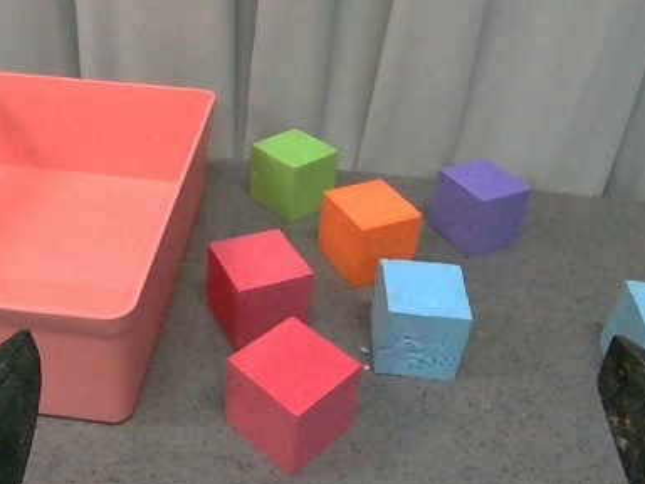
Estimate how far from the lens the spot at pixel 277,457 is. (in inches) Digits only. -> 16.0
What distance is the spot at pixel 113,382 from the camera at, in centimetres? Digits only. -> 39.1
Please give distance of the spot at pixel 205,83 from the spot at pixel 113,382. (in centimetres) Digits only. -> 38.5
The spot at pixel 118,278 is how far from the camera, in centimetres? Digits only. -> 53.9
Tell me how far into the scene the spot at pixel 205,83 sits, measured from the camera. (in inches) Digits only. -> 27.0
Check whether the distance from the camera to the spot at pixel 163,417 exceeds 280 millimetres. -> Yes
